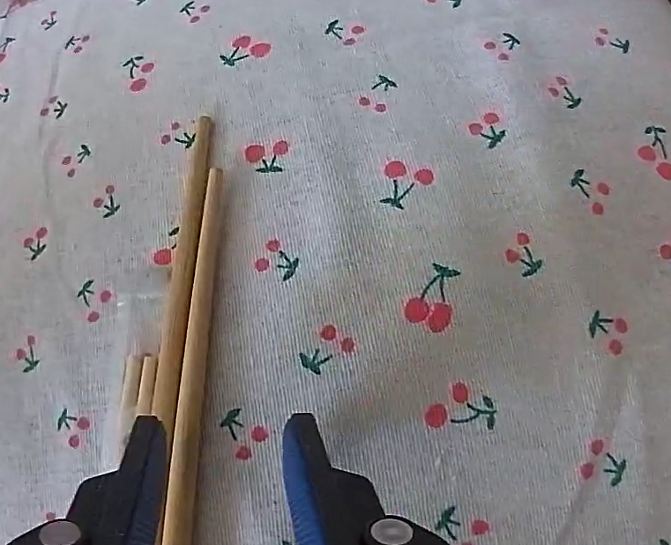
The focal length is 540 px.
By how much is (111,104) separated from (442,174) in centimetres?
11.6

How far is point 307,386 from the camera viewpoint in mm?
134

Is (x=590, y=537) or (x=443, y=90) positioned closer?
(x=590, y=537)

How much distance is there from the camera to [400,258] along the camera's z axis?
14.2 cm

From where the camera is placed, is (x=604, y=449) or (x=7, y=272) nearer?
(x=604, y=449)

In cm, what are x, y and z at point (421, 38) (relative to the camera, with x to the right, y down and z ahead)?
(3.0, -7.6, 16.5)

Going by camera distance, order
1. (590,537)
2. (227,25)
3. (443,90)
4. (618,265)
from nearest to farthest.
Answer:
(590,537)
(618,265)
(443,90)
(227,25)

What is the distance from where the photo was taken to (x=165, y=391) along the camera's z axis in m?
0.135

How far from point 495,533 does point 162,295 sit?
10.9 centimetres

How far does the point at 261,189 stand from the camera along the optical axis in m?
0.155

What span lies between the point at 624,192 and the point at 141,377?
14.5 centimetres

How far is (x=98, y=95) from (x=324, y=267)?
110 mm

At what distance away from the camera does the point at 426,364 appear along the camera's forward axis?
13.2cm

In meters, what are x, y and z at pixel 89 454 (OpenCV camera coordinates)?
(-0.068, 0.052, 0.135)

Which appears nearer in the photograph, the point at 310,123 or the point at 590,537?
the point at 590,537

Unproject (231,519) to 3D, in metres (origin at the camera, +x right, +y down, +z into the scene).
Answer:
(-0.024, 0.062, 0.125)

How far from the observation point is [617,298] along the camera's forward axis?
0.422ft

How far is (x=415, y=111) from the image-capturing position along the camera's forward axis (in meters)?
0.157

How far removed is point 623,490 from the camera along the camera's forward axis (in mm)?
112

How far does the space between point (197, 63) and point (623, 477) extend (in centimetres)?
18.1

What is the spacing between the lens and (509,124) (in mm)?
150

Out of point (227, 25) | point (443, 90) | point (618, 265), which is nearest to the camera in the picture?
point (618, 265)

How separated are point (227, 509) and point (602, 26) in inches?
7.45
